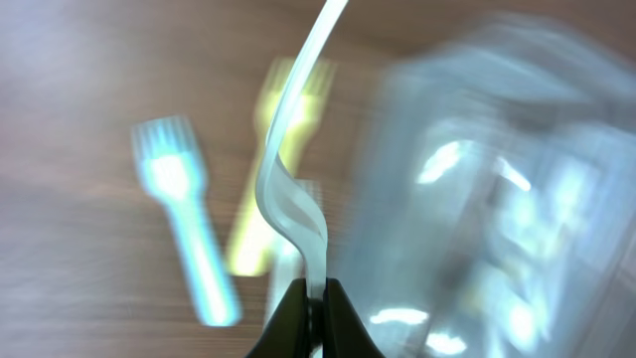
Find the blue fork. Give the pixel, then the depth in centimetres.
(187, 224), 22 cm
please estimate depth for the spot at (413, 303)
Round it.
29 cm
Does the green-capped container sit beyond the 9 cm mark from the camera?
The camera can't see the green-capped container from here.
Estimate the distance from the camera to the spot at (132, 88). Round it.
19 cm
